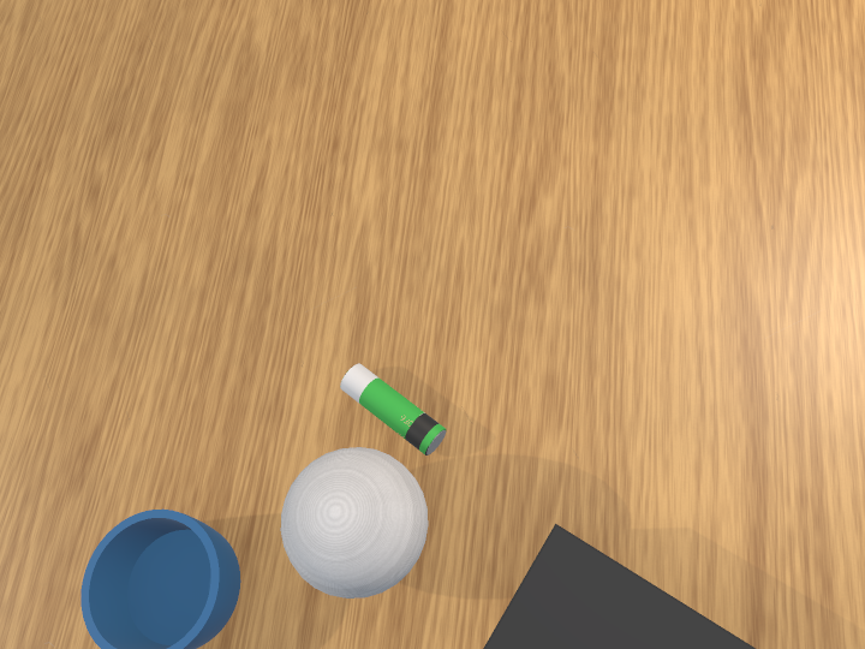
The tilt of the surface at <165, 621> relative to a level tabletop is 0 deg.
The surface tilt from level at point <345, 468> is 36 deg.
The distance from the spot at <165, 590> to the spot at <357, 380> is 4.7 inches.
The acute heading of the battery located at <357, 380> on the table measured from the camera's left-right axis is 39 deg.
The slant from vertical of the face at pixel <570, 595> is 90 deg.
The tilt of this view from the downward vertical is 23 deg.
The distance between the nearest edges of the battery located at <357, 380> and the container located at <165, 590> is 3.1 inches.
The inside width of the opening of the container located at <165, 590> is 2.0 inches.
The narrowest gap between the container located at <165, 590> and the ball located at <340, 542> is 1.1 inches.
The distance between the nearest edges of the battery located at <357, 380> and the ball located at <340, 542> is 0.6 inches.
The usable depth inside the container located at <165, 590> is 1.0 inches.
